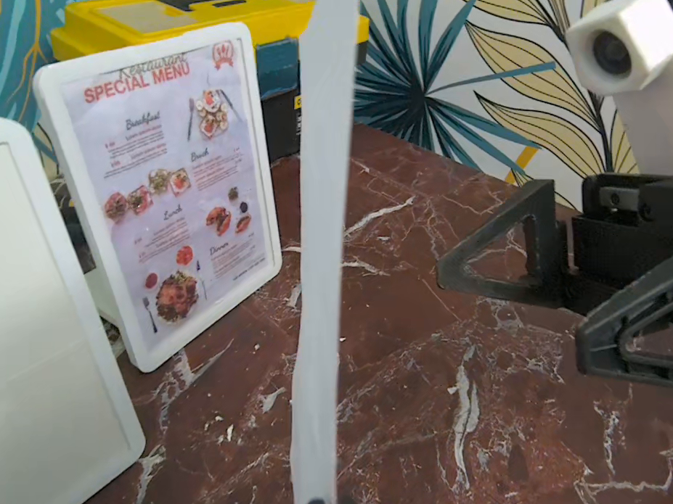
Which is nearer to the camera, would you say: the surface at (548, 254) or the surface at (139, 113)?
the surface at (548, 254)
Which is nearer to the camera, would you say: the surface at (122, 264) or the surface at (371, 213)?
the surface at (122, 264)
Which is nearer to the camera, would you say: the surface at (359, 154) or the surface at (282, 241)?
the surface at (282, 241)
What's the distance from my viewpoint to the surface at (370, 193)? No need to be exact.
0.63 m
Measure the straight-line distance from the surface at (359, 154) to the surface at (370, 193). No need to be exact.
0.10 m
